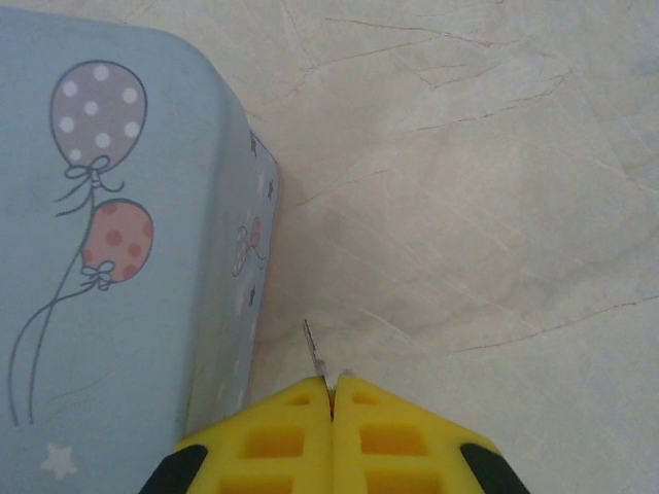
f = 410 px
Operator: I need the actual distance from the bare table located at (463, 206) to the pale blue tin located at (113, 257), not the on-screen one.
Robot: 109 mm
Operator: The pale blue tin located at (113, 257) is it farther from camera than the bare table located at (463, 206)? (Y/N)
Robot: N
Operator: Which one is more in the foreground, the key located at (314, 352) or the spot at (172, 447)?
Robot: The spot at (172, 447)
Operator: Who's farther from the camera here, the spot at (122, 400) or the spot at (525, 128)?
Robot: The spot at (525, 128)
Operator: How far apart, point to point, are the key located at (314, 352) and the spot at (131, 64)?
Robot: 103 mm
Operator: how far away is the spot at (388, 308) from the camera in this shot
Robot: 137 mm
